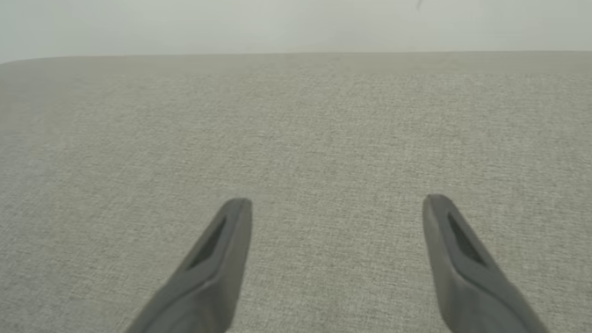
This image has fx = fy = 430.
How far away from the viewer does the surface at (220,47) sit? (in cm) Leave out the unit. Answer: 66.3
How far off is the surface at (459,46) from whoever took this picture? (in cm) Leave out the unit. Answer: 53.1
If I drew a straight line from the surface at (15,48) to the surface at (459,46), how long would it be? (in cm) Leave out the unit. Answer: 74.8
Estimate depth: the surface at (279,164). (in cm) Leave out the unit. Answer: 27.0
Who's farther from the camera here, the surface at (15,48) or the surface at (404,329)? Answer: surface at (15,48)
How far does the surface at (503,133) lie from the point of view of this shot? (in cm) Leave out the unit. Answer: 25.2
